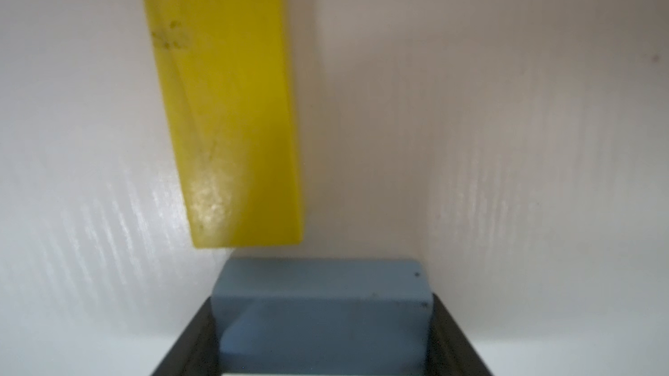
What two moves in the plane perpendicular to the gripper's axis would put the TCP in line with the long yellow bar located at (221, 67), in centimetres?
The in-plane displacement from the gripper axis to the long yellow bar located at (221, 67) amounts to 2.2 centimetres left and 7.2 centimetres up.
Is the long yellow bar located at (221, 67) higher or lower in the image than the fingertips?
In the image, the long yellow bar located at (221, 67) appears higher than the fingertips.
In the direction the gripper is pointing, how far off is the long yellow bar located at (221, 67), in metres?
Estimated 0.007 metres.
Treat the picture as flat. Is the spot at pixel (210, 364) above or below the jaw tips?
The spot at pixel (210, 364) appears below the jaw tips in the picture.
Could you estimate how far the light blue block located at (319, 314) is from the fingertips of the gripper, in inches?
The fingertips are 0.7 inches from the light blue block located at (319, 314).
